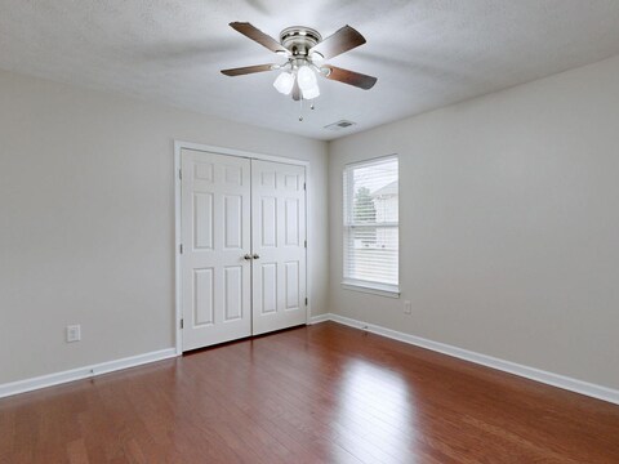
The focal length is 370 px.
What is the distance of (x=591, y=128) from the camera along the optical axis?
255 centimetres

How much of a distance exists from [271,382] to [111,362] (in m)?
1.47

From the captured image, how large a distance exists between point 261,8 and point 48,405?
3.03 meters

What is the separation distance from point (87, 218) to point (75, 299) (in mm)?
684

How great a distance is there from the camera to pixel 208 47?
251 cm

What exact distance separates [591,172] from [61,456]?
3.83 m

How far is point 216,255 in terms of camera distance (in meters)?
4.05

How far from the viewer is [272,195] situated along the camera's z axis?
449 cm

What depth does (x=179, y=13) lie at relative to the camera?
2141 millimetres

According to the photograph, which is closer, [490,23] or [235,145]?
[490,23]

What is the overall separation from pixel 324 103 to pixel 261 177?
4.07 feet

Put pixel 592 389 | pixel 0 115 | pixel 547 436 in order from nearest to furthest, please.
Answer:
pixel 547 436 < pixel 592 389 < pixel 0 115

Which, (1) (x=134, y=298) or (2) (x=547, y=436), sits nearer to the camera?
(2) (x=547, y=436)

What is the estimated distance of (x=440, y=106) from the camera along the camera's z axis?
11.7ft

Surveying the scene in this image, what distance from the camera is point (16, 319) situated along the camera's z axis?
3.04 metres

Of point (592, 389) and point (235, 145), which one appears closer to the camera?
point (592, 389)

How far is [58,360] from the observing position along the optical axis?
3193 mm

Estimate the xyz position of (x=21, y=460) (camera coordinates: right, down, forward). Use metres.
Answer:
(-1.55, 1.24, 2.15)

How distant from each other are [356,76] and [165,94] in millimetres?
1945

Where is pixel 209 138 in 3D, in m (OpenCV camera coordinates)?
(-1.03, -0.98, 4.00)

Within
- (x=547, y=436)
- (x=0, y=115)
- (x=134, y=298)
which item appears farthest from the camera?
(x=134, y=298)

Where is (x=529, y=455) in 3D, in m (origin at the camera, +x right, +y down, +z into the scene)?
(1.20, 1.22, 1.91)

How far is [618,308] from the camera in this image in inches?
95.7
